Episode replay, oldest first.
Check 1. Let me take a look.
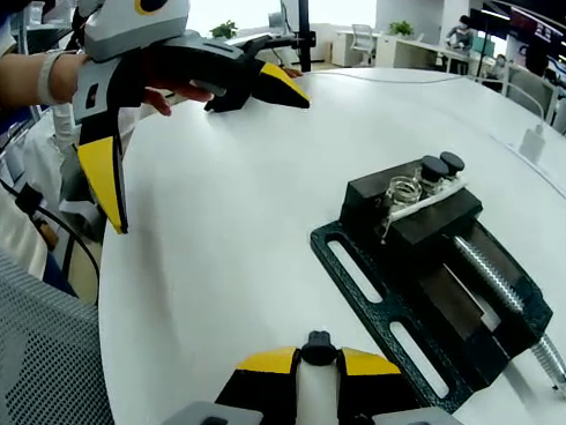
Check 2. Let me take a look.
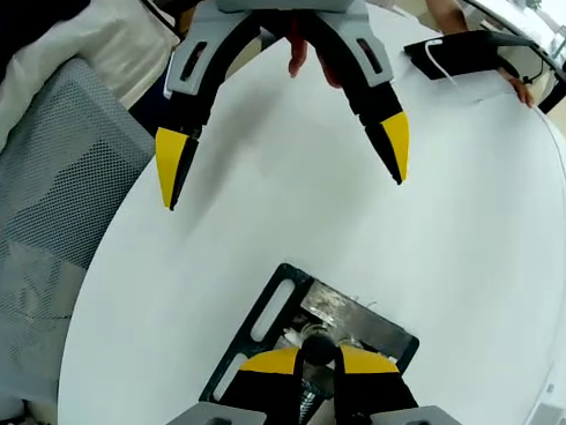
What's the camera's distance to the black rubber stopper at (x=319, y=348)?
The z-distance from the camera to the black rubber stopper at (x=319, y=348) is 11.1 centimetres.
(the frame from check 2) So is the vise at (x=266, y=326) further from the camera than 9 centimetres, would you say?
yes
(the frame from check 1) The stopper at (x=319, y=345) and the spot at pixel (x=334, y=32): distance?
The spot at pixel (x=334, y=32) lies at a distance from the stopper at (x=319, y=345) of about 472.6 centimetres.
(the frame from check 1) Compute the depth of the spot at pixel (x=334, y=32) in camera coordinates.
By my estimate, the spot at pixel (x=334, y=32) is 342.2 centimetres from the camera.
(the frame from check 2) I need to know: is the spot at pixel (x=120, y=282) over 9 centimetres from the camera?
yes
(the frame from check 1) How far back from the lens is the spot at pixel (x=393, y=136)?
The distance between the camera and the spot at pixel (x=393, y=136) comes out to 28.1 centimetres.
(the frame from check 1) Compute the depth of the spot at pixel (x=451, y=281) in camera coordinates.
The camera depth at the spot at pixel (x=451, y=281) is 11.1 centimetres.
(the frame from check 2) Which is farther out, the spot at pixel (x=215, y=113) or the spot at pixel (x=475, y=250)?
Of the spot at pixel (x=215, y=113) and the spot at pixel (x=475, y=250), the more distant from the viewpoint is the spot at pixel (x=215, y=113).
